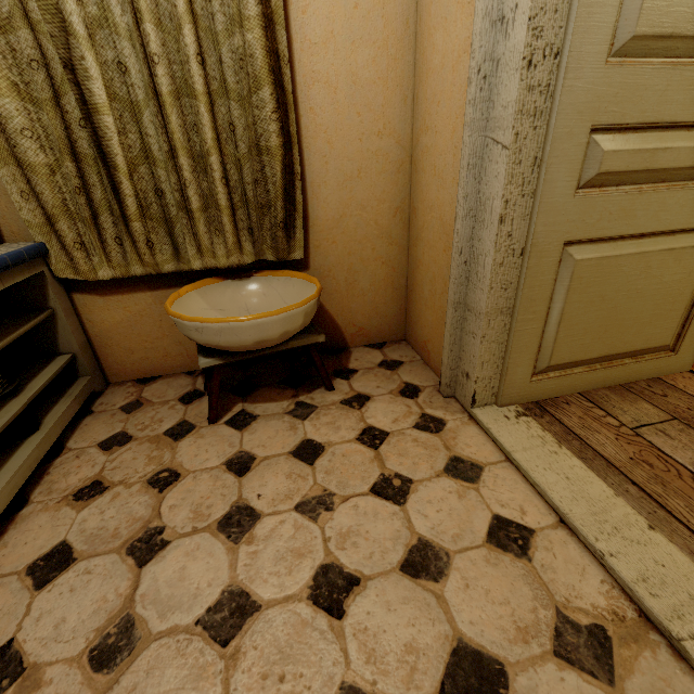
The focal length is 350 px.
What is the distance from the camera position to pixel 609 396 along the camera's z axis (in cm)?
169

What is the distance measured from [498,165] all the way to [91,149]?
5.43 ft

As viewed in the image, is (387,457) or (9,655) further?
(387,457)

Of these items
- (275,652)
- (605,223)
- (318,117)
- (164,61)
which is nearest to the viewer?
(275,652)

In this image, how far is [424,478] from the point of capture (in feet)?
4.28

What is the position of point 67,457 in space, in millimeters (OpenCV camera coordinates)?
(-1201, 473, 1492)

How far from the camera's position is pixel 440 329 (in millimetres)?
1802

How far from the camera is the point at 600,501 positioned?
1151 millimetres

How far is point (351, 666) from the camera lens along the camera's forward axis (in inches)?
32.5

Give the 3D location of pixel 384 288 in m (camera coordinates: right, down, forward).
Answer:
(0.23, -0.36, 2.15)

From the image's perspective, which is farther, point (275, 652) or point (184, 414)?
point (184, 414)

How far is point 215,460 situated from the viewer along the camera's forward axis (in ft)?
4.71

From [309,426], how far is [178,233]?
114 cm

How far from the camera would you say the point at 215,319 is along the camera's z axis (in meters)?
1.31

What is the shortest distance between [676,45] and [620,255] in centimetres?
65

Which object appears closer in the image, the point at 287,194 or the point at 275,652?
the point at 275,652

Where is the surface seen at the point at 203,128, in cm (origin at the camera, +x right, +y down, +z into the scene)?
(-62, -94, 150)

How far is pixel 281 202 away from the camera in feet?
5.57

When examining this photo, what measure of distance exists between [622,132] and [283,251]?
4.72 feet

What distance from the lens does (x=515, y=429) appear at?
147 cm

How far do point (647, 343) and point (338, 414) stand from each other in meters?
1.50

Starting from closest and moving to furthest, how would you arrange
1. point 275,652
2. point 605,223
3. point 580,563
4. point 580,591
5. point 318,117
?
1. point 275,652
2. point 580,591
3. point 580,563
4. point 605,223
5. point 318,117

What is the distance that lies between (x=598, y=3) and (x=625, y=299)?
1.04 m
